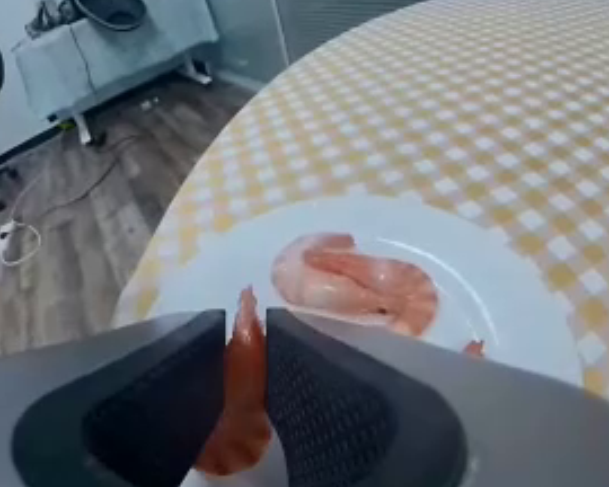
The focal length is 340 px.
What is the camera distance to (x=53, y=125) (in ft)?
6.42

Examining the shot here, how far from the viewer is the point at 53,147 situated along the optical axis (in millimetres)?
1903

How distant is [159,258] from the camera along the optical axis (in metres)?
0.17

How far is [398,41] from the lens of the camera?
0.32 meters

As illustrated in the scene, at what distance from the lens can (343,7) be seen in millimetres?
1066

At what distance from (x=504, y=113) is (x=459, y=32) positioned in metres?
0.18

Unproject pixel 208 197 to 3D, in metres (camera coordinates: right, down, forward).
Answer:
(-0.058, -0.027, 0.201)

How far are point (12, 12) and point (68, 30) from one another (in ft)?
2.04

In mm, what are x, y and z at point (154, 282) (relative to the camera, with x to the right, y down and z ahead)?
(-73, 22, 163)

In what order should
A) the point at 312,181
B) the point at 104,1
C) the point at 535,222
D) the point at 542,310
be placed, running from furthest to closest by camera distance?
the point at 104,1, the point at 312,181, the point at 535,222, the point at 542,310

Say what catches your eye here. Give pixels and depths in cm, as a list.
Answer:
- pink shrimp (357, 282): 13.8 cm
- white plate (488, 269): 13.0 cm

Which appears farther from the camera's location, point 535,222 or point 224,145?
point 224,145

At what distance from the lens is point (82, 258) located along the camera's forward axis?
4.025 ft

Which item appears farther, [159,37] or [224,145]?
[159,37]

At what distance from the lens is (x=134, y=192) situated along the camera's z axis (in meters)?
1.46

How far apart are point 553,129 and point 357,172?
5.10 inches

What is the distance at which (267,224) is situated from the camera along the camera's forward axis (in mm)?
164

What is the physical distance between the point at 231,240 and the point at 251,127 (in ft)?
0.41
